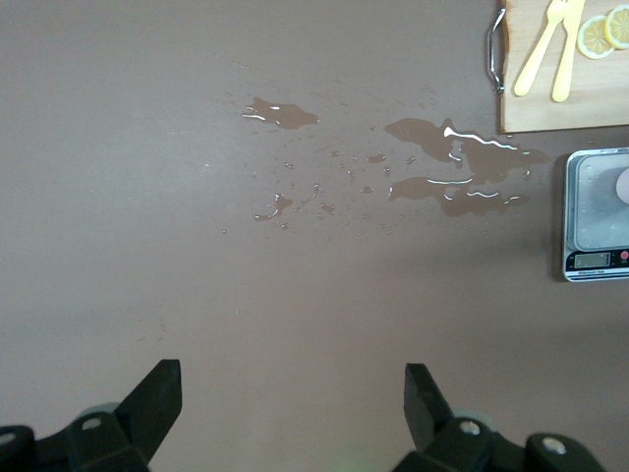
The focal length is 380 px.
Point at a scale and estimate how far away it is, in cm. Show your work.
Location: (597, 174)
Endpoints: (596, 149), (596, 279)
Size in the image = 279 - 149 = 130 px
Physical size ≈ 20.0 cm
Depth = focal length × physical size / size in the image = 380 × 20.0 / 130 = 58.5 cm
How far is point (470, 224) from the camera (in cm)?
60.4
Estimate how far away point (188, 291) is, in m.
0.621
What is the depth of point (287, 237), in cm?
60.7
